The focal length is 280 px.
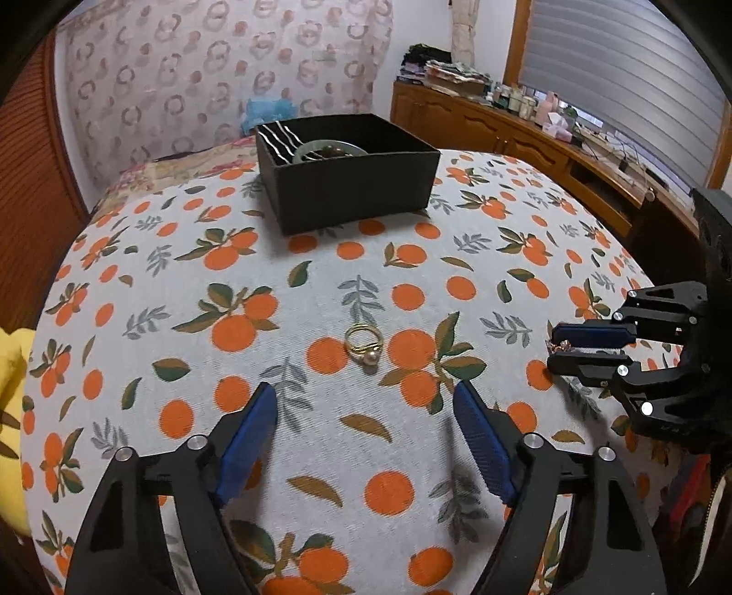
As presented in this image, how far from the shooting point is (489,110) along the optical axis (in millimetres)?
1142

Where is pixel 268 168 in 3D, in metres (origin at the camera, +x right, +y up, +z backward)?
(-0.070, 0.104, -0.176)

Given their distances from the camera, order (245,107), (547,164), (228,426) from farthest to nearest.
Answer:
1. (245,107)
2. (547,164)
3. (228,426)

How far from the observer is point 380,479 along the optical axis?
107 millimetres

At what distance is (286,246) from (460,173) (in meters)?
0.235

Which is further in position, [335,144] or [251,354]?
[335,144]

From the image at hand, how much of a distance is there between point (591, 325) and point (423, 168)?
165 millimetres

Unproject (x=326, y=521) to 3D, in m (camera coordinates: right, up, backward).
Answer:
(-0.017, -0.088, -0.093)

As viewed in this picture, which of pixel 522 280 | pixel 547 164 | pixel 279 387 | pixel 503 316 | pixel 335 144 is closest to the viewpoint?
pixel 279 387

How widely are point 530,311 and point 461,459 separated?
0.116m

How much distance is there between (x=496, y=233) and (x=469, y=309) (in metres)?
0.102

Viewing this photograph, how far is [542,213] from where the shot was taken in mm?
270

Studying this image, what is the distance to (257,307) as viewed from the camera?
15.6 centimetres

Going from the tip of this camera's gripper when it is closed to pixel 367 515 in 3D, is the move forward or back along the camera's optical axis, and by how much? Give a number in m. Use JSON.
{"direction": "back", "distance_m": 0.034}

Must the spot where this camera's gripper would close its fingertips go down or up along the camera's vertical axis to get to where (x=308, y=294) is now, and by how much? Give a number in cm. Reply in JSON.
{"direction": "up", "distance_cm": 4.5}

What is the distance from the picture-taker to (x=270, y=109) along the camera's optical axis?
147.6 centimetres

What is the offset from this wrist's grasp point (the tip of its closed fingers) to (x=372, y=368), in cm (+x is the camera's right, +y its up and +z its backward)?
(0.3, 0.6, -1.0)

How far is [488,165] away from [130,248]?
0.440 metres

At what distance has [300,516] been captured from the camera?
93 mm

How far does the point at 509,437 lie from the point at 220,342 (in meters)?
0.144

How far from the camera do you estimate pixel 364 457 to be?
113 mm

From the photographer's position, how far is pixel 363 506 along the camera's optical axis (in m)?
0.099

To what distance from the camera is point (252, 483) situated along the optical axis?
100mm

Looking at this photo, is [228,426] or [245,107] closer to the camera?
[228,426]

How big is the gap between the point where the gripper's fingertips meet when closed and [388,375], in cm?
1.4

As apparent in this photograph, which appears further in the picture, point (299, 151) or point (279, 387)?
point (299, 151)

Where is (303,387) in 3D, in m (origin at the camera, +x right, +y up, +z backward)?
(-0.030, -0.037, -0.131)
